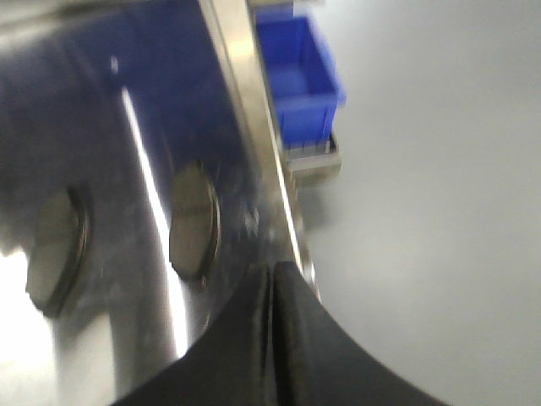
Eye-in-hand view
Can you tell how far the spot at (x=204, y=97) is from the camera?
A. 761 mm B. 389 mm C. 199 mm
B.
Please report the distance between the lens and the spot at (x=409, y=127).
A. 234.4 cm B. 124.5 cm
B.
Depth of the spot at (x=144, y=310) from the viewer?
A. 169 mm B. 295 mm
B.
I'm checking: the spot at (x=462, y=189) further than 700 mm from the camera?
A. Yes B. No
A.
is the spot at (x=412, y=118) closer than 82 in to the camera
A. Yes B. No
A.
